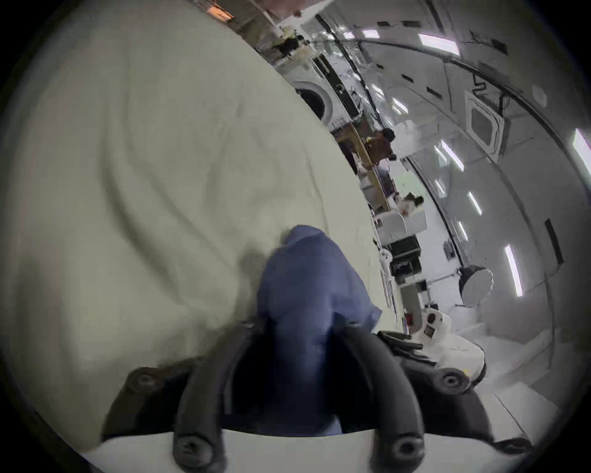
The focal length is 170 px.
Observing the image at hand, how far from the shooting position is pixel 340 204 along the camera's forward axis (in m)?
0.46

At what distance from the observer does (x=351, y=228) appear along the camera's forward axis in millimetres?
464

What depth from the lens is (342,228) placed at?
0.39 m

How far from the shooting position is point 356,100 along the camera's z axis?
48.20 inches

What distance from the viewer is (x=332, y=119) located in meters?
1.15

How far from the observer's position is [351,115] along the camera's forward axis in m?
1.11

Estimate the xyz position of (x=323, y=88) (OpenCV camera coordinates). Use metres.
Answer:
(0.188, -1.027, 0.915)

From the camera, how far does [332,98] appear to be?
38.72 inches

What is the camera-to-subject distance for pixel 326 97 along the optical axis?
98.2 centimetres

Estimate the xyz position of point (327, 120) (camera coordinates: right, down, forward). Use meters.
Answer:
(0.248, -0.908, 1.158)

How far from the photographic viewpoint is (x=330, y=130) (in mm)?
1232

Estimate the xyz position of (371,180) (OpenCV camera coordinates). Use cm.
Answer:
(79.5, -59.1, 166.3)
